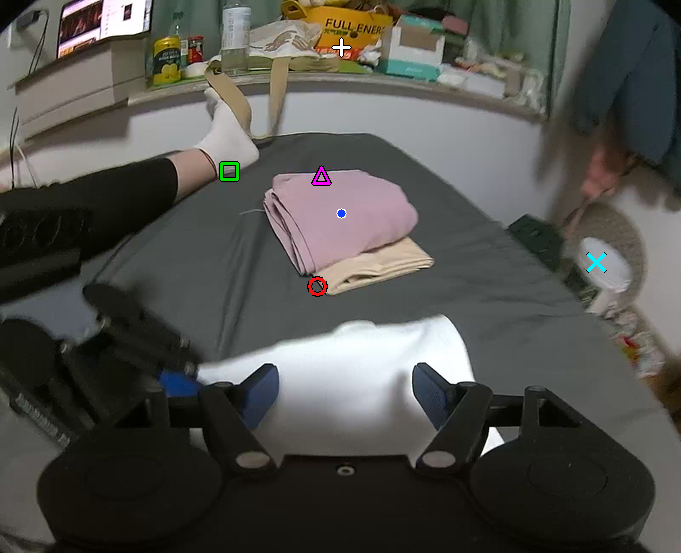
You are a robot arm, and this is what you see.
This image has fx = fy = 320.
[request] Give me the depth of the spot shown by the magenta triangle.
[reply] Roughly 39.7 centimeters.
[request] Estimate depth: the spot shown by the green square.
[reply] Roughly 49.8 centimeters.
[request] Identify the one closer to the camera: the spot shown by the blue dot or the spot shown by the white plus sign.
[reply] The spot shown by the blue dot.
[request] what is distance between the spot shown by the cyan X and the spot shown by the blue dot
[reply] Roughly 99.7 centimeters.
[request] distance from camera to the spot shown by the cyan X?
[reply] Roughly 84.0 centimeters.
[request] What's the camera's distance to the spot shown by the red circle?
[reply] Roughly 32.7 centimeters.
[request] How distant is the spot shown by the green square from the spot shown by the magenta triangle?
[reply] Roughly 20.8 centimeters.
